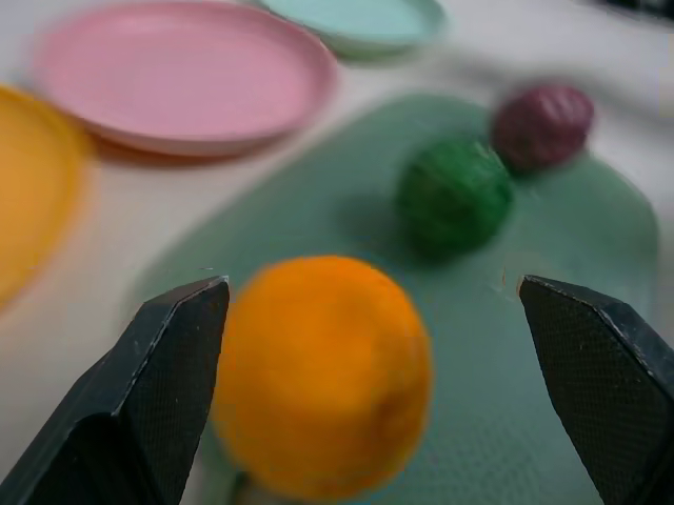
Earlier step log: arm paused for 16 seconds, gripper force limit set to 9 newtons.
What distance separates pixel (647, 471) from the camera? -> 6.1 cm
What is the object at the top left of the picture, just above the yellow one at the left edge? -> A pink plate
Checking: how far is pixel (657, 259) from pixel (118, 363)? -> 28.7 cm
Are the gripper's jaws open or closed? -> The gripper is open, with a wide gap between its two jaws.
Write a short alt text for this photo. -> A blurry gripper's-eye view of round objects on a green surface, with colorful dishes nearby.
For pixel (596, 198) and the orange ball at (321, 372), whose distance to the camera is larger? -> Pixel (596, 198)
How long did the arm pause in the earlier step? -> 16 seconds
